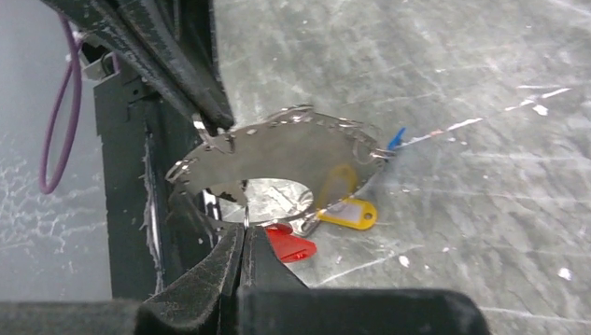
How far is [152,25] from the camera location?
0.144 metres

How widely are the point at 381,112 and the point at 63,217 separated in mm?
331

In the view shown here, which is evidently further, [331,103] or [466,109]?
[331,103]

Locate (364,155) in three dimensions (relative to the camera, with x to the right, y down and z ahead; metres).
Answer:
(0.039, -0.007, 0.235)

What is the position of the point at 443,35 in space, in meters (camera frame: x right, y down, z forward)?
(0.118, -0.105, 0.338)

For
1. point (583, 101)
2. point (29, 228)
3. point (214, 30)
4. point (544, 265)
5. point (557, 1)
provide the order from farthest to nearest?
point (29, 228)
point (557, 1)
point (583, 101)
point (544, 265)
point (214, 30)

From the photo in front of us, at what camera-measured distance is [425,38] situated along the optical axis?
1.124ft

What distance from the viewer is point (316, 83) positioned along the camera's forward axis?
0.361 meters

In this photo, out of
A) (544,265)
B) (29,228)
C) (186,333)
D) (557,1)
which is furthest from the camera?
(29,228)

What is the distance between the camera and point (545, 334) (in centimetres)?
25.3

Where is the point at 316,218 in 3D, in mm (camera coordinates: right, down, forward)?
(16, 40, 313)

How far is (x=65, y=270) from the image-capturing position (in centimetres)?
37.8

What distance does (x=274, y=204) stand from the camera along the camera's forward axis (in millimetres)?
335

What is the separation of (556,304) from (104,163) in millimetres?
397

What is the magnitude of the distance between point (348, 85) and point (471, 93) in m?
0.094

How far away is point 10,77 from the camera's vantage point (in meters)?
0.506

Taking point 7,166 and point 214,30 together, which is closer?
point 214,30

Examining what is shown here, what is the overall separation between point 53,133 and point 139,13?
376 mm

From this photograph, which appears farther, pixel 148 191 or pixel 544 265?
pixel 148 191

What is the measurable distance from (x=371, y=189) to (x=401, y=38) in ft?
0.435

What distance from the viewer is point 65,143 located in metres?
0.423

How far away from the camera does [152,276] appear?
34.3 cm

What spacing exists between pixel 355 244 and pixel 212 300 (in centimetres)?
23.9
